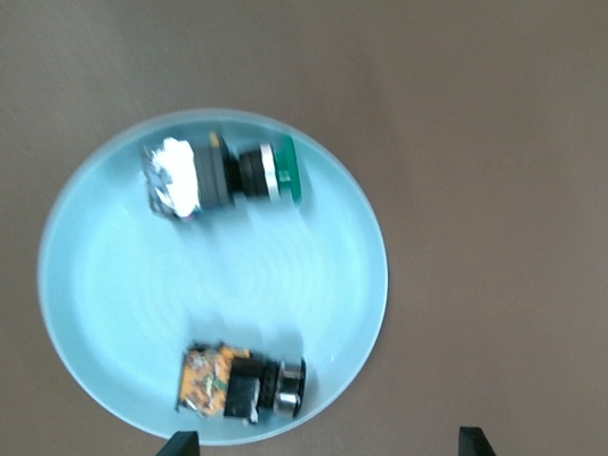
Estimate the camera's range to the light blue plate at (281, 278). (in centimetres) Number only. 26.9
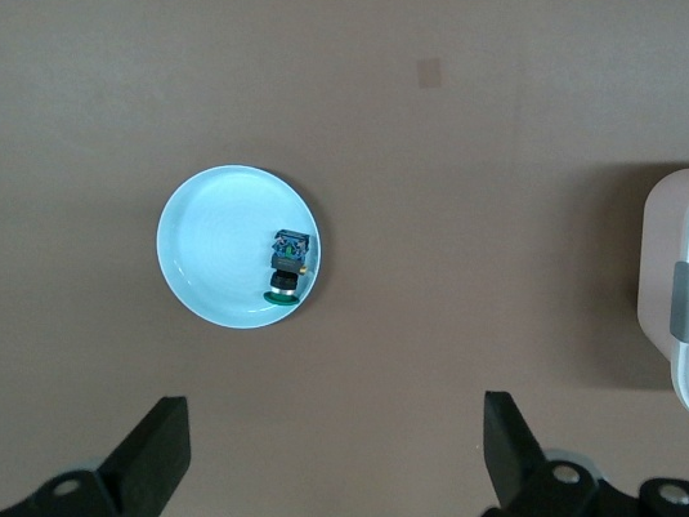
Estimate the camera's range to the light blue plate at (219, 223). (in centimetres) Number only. 56.6
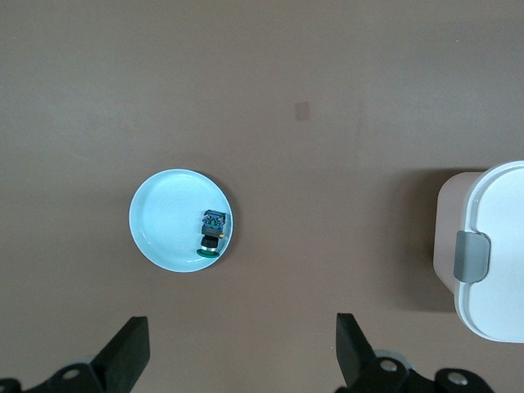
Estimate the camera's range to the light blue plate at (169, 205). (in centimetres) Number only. 56.8
